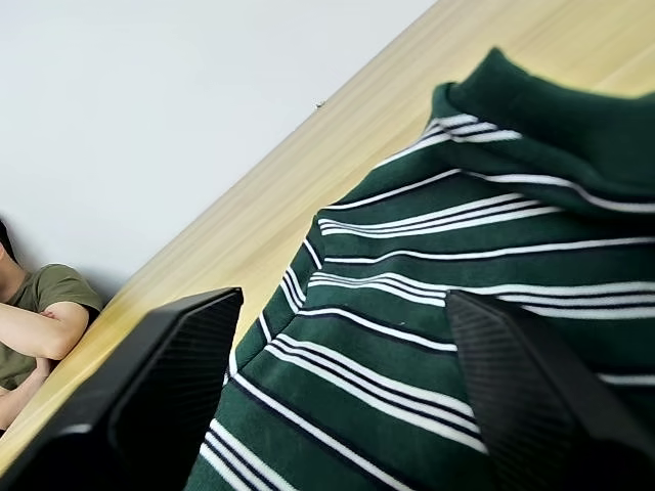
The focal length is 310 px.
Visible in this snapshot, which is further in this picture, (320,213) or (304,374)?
(320,213)

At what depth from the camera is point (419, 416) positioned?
3.12 inches

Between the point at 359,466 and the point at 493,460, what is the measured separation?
0.104 feet

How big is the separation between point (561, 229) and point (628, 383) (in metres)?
0.04

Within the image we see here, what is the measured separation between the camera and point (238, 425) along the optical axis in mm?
114

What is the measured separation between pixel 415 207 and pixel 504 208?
0.04 m

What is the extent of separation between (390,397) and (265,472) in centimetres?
4.7

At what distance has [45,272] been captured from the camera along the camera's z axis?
2.541 feet

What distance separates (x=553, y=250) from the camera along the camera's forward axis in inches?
3.42

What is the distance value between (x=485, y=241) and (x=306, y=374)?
3.03 inches

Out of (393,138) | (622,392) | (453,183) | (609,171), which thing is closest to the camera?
(622,392)

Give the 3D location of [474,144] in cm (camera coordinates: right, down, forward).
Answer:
(5.9, -5.1, 13.1)

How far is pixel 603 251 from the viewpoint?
0.09 m

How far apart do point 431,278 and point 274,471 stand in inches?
3.11

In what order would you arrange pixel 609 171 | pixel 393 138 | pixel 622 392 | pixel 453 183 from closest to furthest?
1. pixel 622 392
2. pixel 609 171
3. pixel 453 183
4. pixel 393 138

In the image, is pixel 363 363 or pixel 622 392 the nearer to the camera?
pixel 622 392

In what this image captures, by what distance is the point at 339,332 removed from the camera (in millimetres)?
116

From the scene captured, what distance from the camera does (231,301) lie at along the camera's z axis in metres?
0.09

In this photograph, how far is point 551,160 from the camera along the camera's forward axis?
0.363 feet

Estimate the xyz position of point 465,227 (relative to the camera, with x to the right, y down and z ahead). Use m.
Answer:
(0.048, -0.014, 0.114)

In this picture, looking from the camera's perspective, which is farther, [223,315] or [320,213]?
[320,213]

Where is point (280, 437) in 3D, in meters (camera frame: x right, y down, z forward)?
(-0.017, 0.055, 0.099)

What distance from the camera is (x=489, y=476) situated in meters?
0.07
